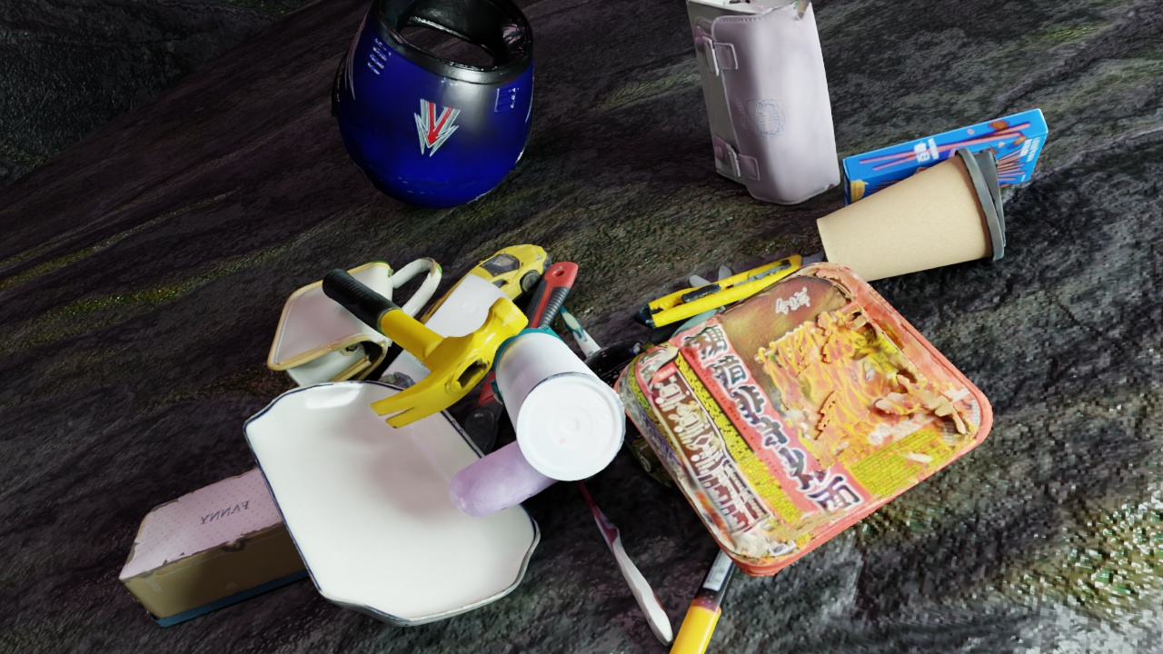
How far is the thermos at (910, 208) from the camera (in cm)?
67.5
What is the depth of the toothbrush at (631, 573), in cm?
56.7
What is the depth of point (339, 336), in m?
0.833
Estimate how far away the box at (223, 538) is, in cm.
66.4
